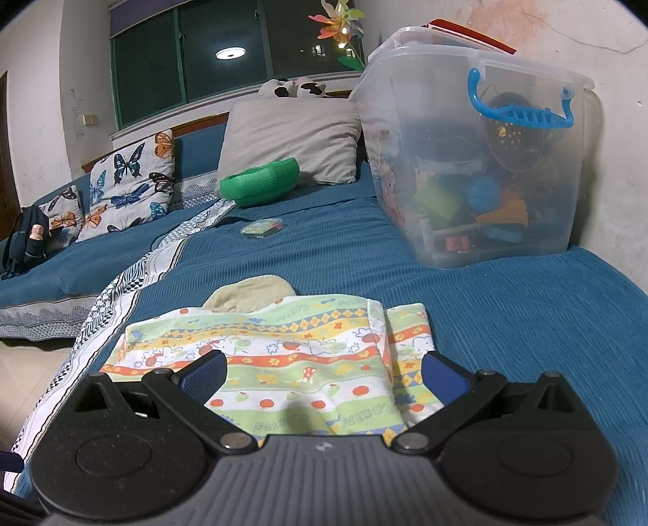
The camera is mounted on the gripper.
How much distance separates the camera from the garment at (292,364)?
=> 213 mm or so.
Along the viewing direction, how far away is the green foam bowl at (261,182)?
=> Approximately 822 mm.
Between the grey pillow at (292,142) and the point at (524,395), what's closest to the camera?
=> The point at (524,395), by the look of it.
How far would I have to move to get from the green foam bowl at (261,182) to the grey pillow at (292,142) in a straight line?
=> The distance is about 339 mm.
